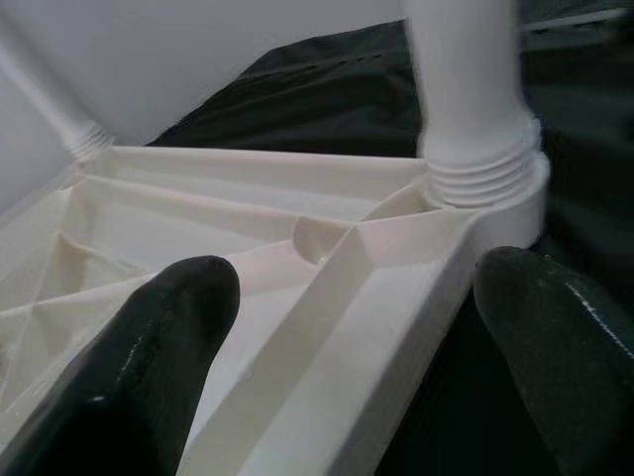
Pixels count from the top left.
In camera coordinates, point <128, 320> has a depth of 6.5 cm.
From where the picture was taken, the threaded leg collar at <485, 178> is about 16.8 cm away.
The distance between the lens and point <336, 76> is 48.6 cm.
The distance from the camera to point <544, 387> is 7.6 cm.
Point <468, 97> has a depth from the camera of 15.4 cm.
From the lens, point <77, 269> is about 33.8 cm away.
Between point <359, 276> and point <364, 65>, the one that comes first in depth is point <359, 276>.
